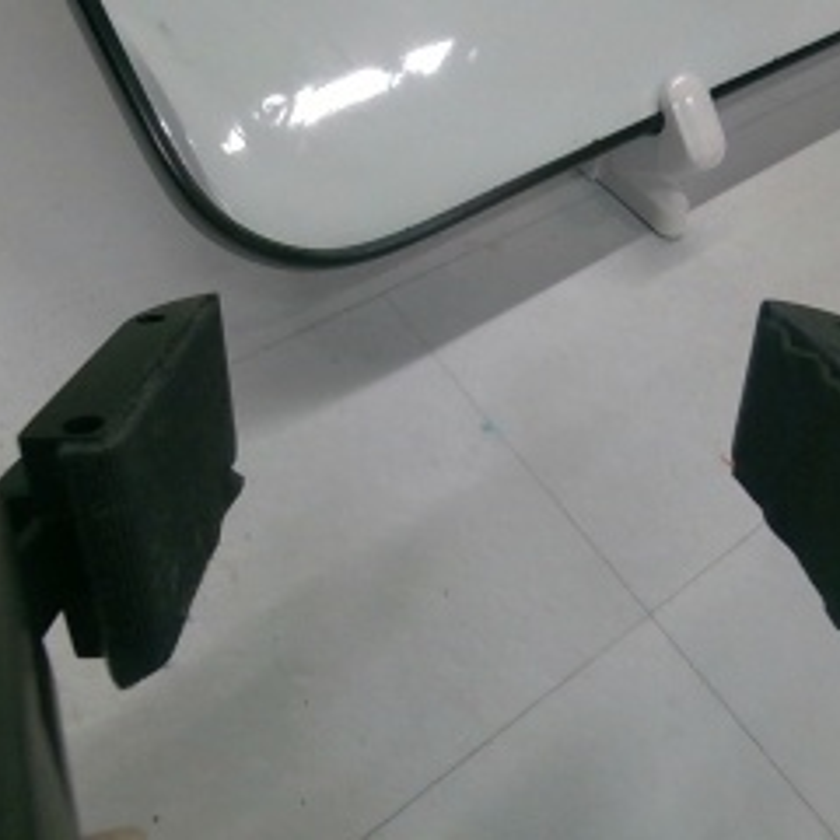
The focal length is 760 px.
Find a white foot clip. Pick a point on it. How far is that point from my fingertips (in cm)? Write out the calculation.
Where the fingertips would meet: at (474, 387), depth ≈ 10.8 cm
White foot clip: at (645, 169), depth ≈ 18.8 cm
Forward = object depth - fingertip depth = 18.8 - 10.8 = 8.0 cm
Right of the fingertips ≈ 4.6 cm
Down from the fingertips ≈ -5.8 cm
Straight-line distance = sqrt(forward^2 + right^2 + down^2) = sqrt(8.0^2 + 4.6^2 + (-5.8)^2) = 10.9 cm
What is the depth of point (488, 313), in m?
0.18
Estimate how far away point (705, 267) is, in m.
0.20
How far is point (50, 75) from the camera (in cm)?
20.8
